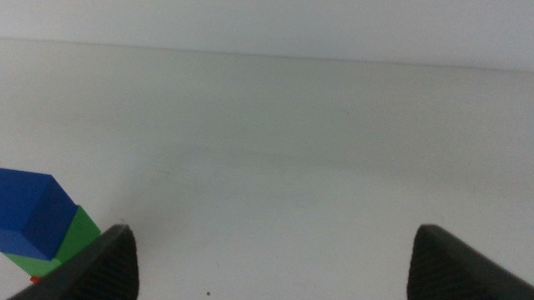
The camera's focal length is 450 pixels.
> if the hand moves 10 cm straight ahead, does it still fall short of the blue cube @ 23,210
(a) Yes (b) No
a
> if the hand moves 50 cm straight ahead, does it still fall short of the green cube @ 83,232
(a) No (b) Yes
a
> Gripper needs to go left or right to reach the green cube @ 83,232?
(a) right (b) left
b
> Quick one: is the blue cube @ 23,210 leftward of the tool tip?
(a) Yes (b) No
a
